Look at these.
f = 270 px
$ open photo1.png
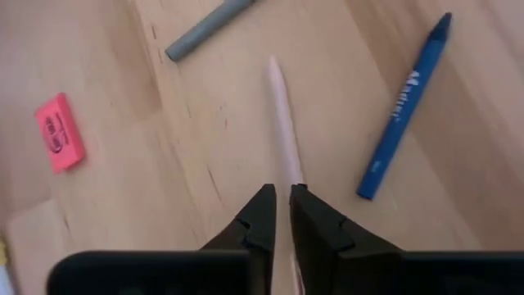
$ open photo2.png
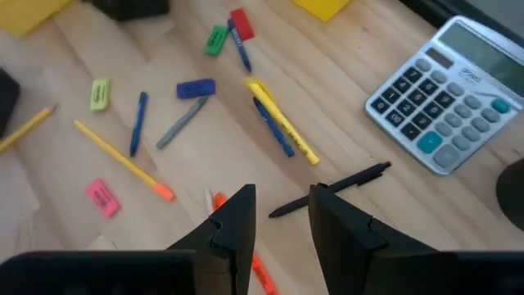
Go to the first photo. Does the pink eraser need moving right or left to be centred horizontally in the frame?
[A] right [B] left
A
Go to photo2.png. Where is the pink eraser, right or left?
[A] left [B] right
A
